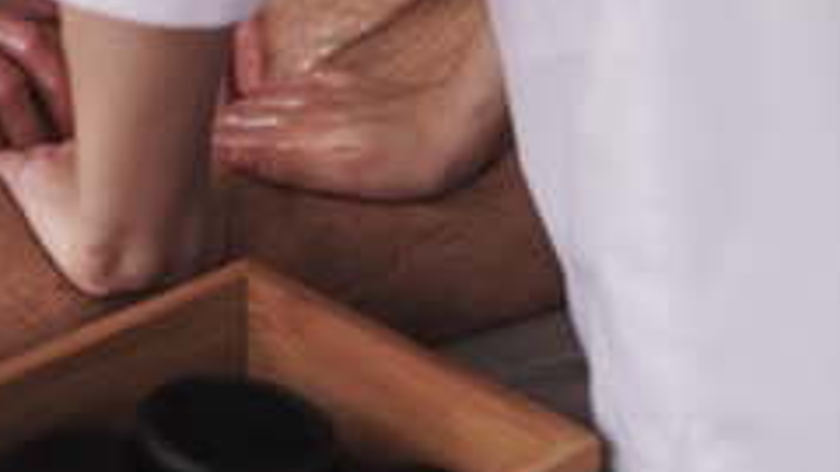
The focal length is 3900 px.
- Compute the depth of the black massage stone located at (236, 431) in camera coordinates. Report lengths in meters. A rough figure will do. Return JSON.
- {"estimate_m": 1.4}
